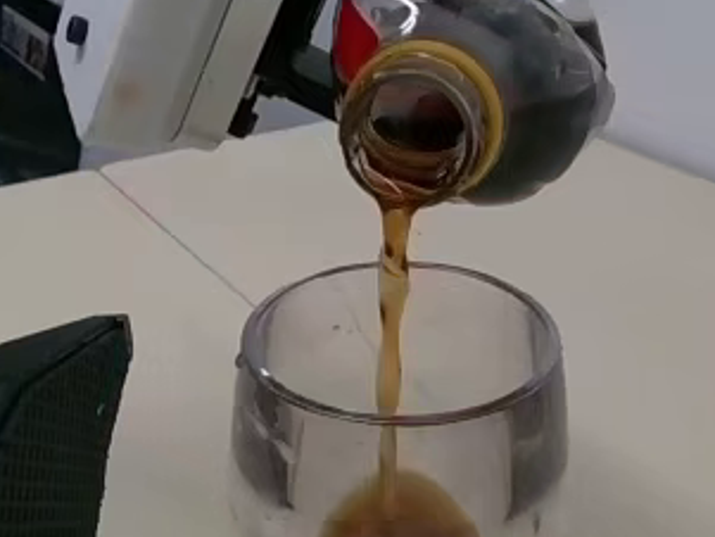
Operator: The point at (134, 224) and the bottle @ (476, 108): distance?
Robot: About 20.6 inches.
Operator: How far away from the viewer does the bottle @ (476, 108) sit?
Robot: About 6.1 inches.
Operator: Along the viewing direction, how far away is the point at (219, 283)?
Robot: About 22.6 inches.
Operator: The point at (1, 509) is how far from the camera?
Robot: About 2.7 inches.
Operator: Estimate depth: the point at (167, 20).
Robot: About 6.7 inches.
Operator: depth of the point at (134, 224)
Robot: About 25.6 inches.
Operator: Verify: the point at (17, 412) has smaller depth from the camera than the point at (129, 67). (Y/N)
Robot: Y.
Operator: Estimate the distance between the camera and the point at (122, 22).
Robot: About 6.7 inches.
